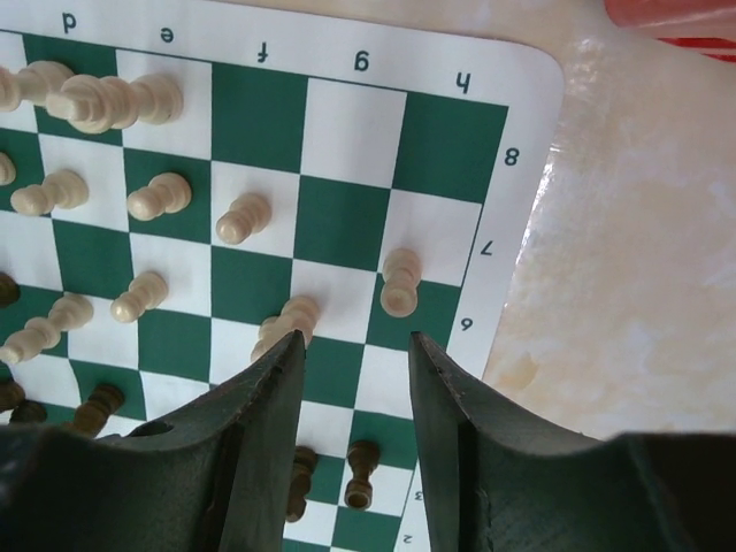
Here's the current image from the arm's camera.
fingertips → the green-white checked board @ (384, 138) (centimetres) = 7.9
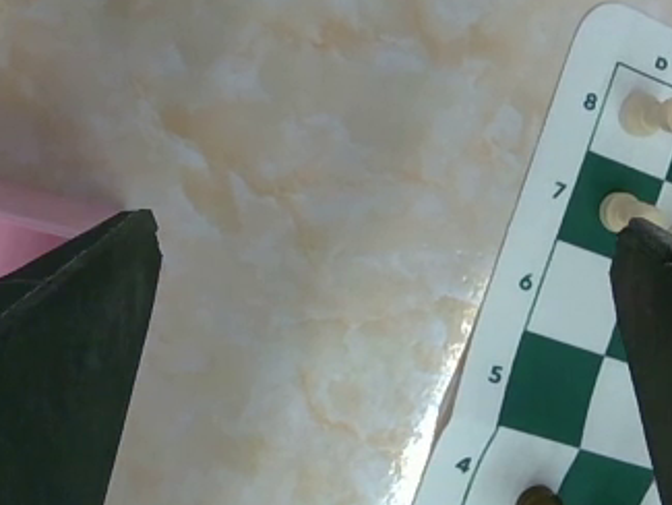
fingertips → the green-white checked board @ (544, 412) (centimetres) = 19.9
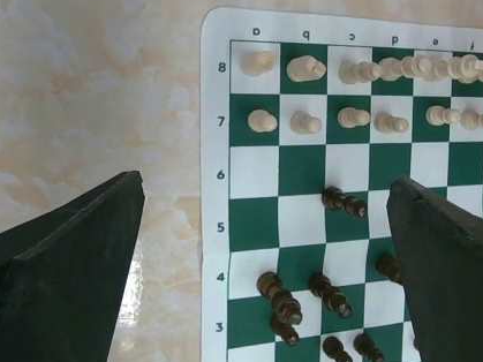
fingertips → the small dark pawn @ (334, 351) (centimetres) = 24.4
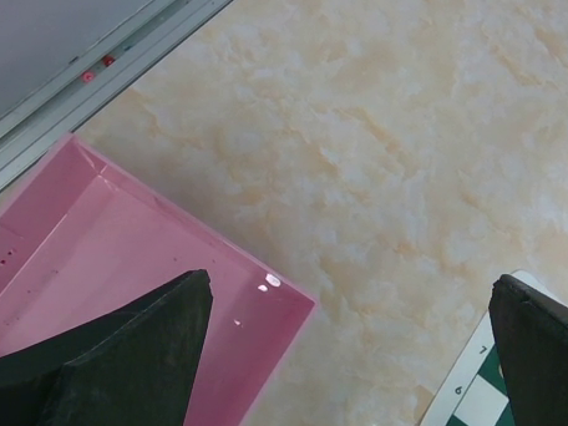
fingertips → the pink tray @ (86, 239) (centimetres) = 23.8
